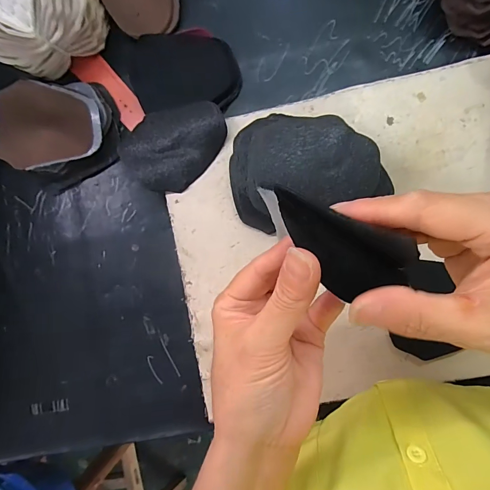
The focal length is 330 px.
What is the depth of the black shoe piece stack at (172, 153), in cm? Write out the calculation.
Edges: (137, 179), (217, 106)
Actual span ~ 10.7 cm
Span in the image = sqrt((217 - 137)**2 + (179 - 106)**2) = 108 px
Depth = focal length * actual span / span in the image = 330 * 10.7 / 108 = 32.7 cm
